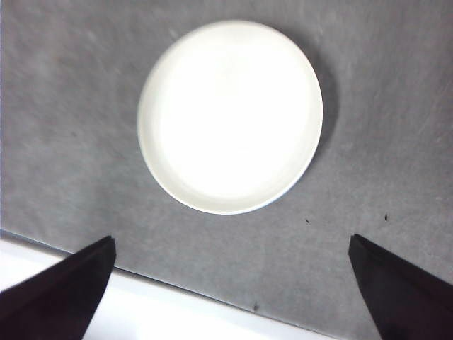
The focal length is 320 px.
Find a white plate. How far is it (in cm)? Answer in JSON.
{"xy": [230, 117], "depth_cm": 36.3}
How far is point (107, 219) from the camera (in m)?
0.405
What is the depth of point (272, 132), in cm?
34.8
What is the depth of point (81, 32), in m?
0.429
